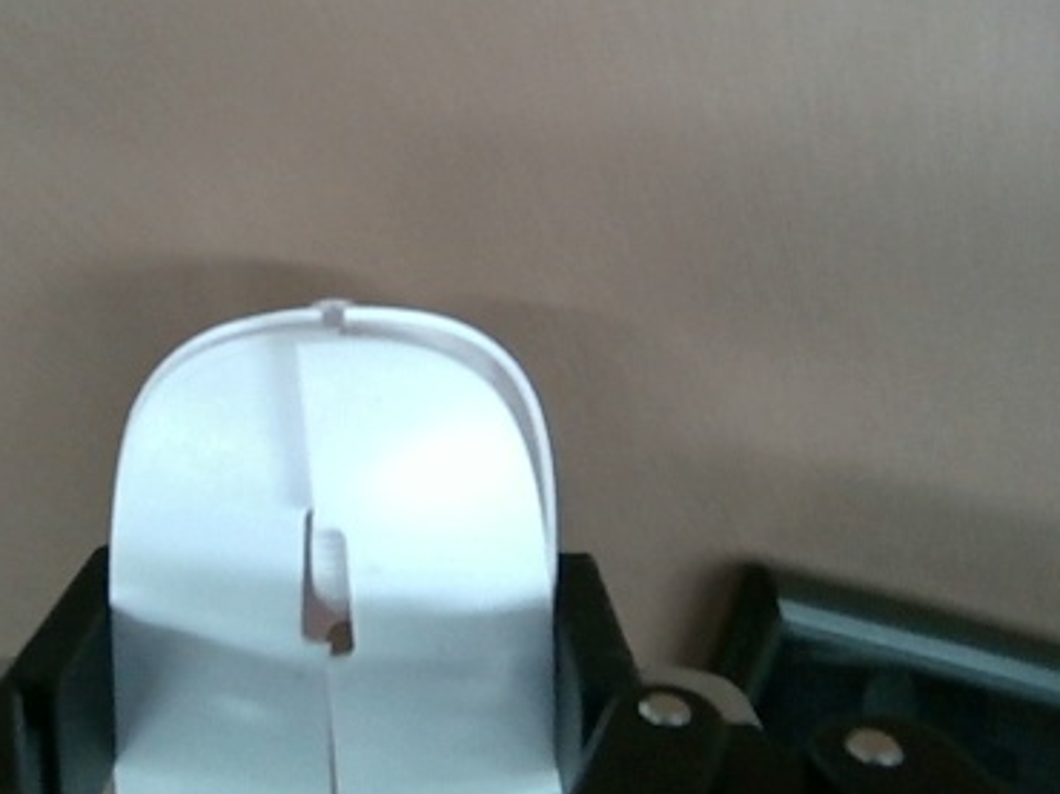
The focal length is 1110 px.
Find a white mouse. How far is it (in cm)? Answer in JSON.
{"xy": [336, 505], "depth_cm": 14.2}
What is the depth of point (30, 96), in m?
0.159
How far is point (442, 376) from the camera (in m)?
0.140
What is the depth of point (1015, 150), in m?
0.163
